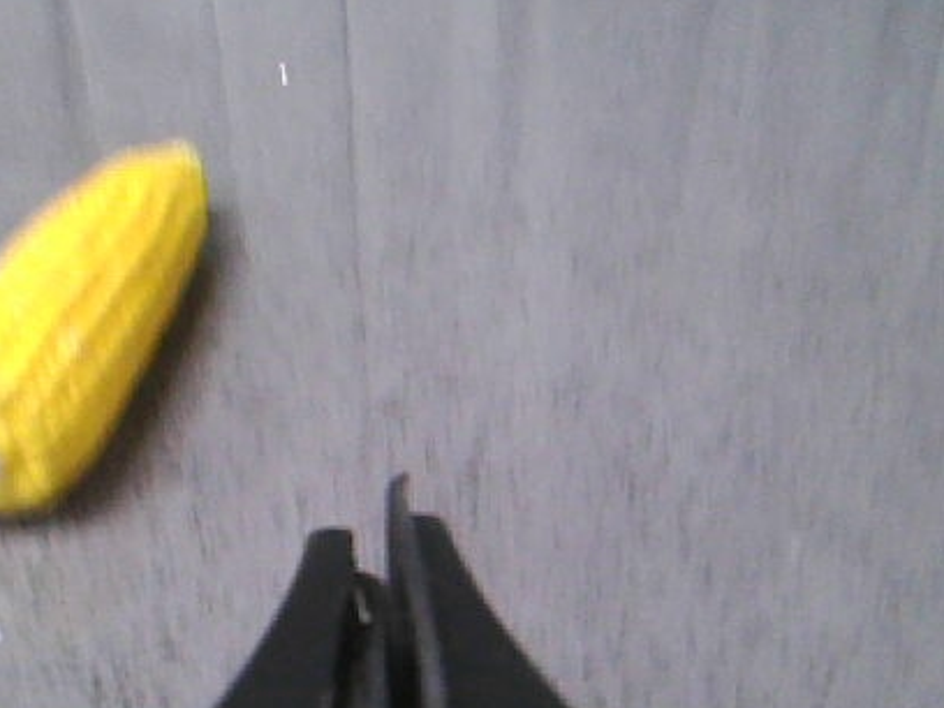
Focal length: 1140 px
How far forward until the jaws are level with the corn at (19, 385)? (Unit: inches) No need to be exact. Around 6 in forward.
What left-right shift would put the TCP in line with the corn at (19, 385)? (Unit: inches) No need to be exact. Roughly 3 in left for the corn at (19, 385).
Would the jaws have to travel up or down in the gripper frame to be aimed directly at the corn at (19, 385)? Move down.
